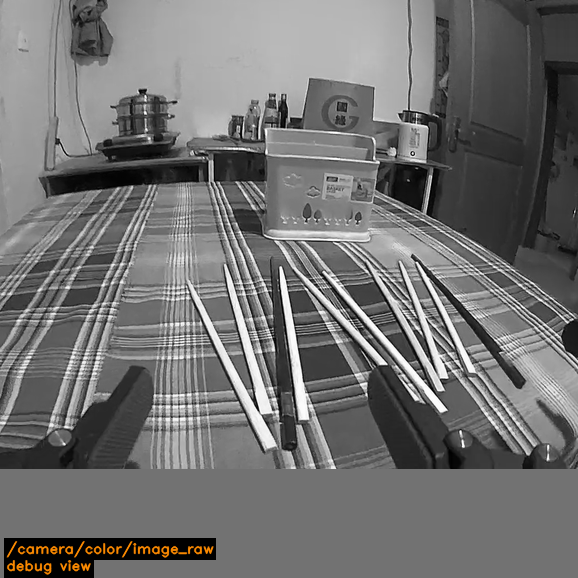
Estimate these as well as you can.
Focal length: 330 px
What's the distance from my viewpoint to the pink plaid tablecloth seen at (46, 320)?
22.5 cm
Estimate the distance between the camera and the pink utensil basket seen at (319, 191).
41.9 cm
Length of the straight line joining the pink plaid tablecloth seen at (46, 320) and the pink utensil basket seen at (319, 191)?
33.7 cm
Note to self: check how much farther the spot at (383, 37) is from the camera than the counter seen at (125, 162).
44.6 cm
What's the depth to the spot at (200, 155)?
127.0 cm
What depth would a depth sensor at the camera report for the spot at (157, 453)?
13.5 cm
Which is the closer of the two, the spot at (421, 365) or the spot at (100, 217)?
The spot at (421, 365)
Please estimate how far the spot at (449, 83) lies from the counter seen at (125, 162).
155.3 cm
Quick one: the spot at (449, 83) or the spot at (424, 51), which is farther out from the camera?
The spot at (424, 51)
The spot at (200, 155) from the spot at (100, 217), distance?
83.9 cm
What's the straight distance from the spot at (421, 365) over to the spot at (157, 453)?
18.7 cm
